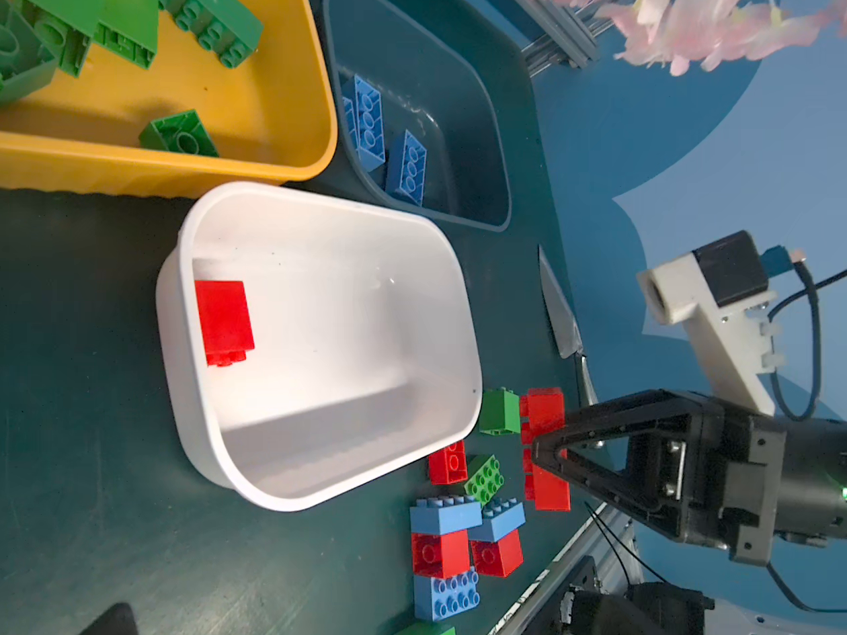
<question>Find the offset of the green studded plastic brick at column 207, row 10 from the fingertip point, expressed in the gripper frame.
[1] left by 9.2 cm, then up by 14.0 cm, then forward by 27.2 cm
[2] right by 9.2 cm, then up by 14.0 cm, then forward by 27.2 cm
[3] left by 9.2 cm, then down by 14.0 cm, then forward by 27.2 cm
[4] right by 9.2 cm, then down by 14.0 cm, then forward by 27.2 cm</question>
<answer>1</answer>
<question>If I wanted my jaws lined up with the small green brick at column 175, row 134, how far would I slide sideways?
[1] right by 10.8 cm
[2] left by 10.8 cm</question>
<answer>2</answer>
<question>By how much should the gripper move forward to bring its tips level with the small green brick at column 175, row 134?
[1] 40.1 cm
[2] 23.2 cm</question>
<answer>2</answer>
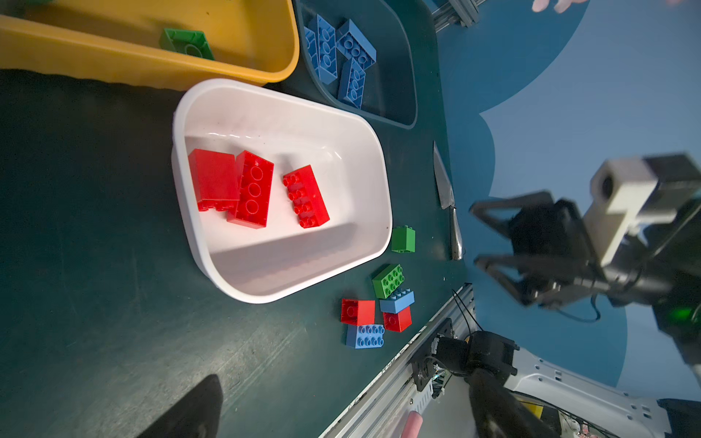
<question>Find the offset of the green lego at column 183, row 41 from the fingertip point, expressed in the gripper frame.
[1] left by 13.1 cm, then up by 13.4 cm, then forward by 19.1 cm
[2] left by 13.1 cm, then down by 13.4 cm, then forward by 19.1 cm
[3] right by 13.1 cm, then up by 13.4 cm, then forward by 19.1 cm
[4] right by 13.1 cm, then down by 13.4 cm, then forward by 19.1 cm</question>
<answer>1</answer>
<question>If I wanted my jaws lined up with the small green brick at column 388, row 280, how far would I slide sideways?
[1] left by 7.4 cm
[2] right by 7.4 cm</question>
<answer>2</answer>
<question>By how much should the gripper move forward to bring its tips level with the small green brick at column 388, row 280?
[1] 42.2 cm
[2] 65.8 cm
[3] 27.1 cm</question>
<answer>3</answer>
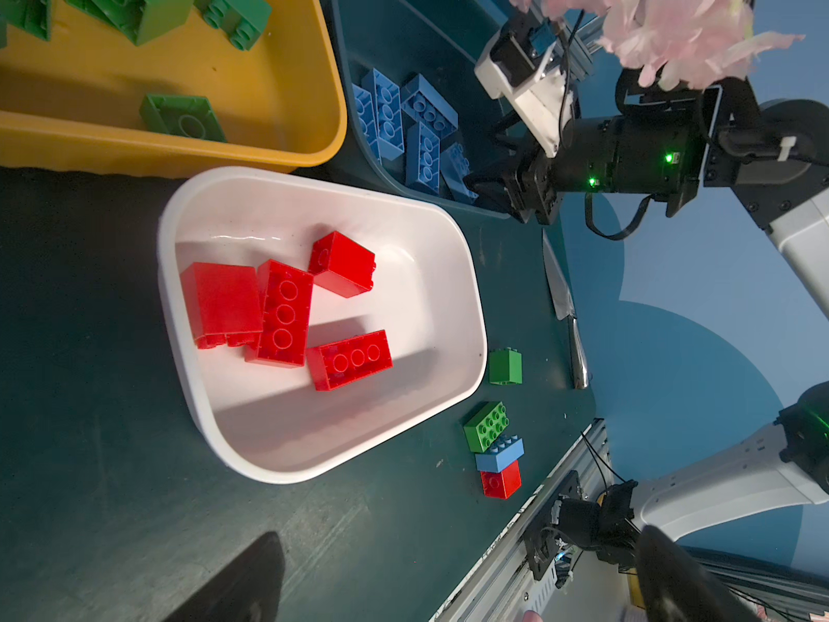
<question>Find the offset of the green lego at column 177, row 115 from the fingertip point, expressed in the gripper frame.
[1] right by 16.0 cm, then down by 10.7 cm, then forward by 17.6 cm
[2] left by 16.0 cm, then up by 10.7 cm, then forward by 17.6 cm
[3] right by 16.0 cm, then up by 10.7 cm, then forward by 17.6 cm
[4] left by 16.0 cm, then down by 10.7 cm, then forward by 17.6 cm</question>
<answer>2</answer>
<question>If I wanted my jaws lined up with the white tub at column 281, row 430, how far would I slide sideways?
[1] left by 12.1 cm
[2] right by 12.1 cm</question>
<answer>1</answer>
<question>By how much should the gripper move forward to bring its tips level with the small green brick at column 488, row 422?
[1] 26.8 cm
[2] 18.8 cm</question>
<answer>1</answer>
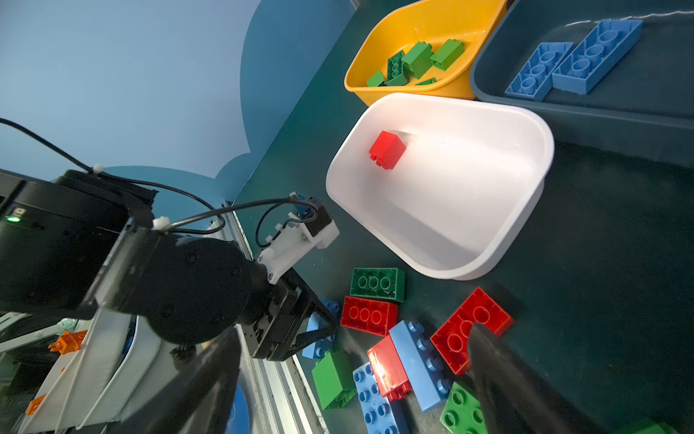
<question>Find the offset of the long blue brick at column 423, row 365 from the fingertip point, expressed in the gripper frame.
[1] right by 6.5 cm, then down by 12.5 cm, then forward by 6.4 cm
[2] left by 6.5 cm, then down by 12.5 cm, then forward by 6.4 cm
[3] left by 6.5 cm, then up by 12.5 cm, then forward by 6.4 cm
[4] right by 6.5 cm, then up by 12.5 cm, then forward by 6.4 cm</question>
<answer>1</answer>
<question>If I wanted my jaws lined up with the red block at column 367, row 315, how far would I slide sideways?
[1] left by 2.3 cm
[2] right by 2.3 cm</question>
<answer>2</answer>
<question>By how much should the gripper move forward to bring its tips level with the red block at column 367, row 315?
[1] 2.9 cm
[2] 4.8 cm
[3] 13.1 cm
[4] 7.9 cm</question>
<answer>3</answer>
